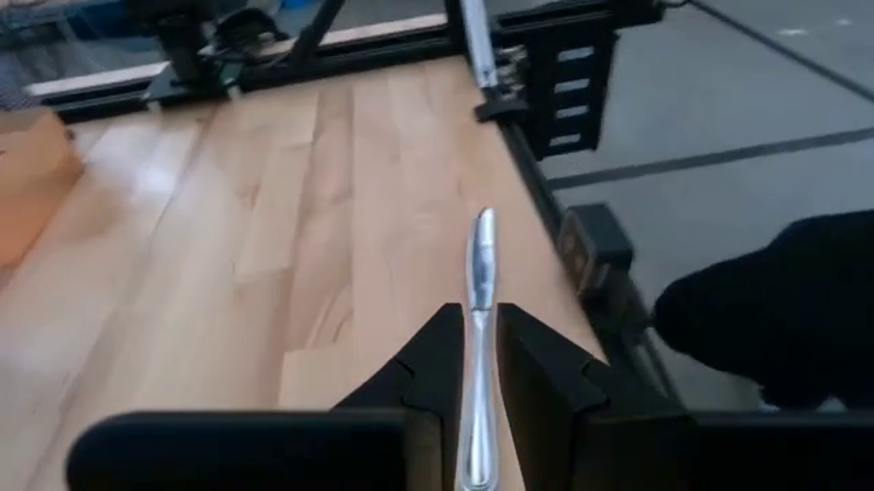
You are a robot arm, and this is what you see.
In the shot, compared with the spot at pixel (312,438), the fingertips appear higher.
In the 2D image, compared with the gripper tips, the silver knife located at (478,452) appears lower.
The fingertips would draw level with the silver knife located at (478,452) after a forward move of 0.080 meters.
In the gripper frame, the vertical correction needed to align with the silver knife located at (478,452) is 0.119 meters down.
